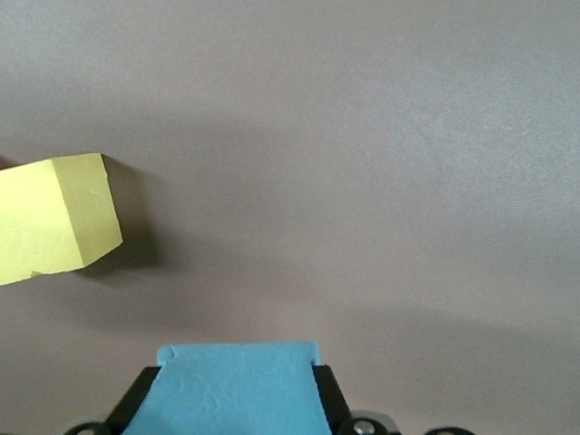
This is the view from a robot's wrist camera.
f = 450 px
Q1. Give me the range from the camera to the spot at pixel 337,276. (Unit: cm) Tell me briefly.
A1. 29.9 cm, roughly.

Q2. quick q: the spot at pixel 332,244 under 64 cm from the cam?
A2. yes

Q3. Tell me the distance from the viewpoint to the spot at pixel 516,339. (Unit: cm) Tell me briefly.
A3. Estimated at 30.2 cm.

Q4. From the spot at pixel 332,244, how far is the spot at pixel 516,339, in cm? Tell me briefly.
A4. Straight line: 13.6 cm.

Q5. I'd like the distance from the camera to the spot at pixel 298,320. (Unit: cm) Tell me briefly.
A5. Maybe 30.6 cm.

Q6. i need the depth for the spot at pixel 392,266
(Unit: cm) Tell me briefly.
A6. Estimated at 29.6 cm.

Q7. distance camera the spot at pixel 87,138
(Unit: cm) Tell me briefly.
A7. 28.9 cm or so.

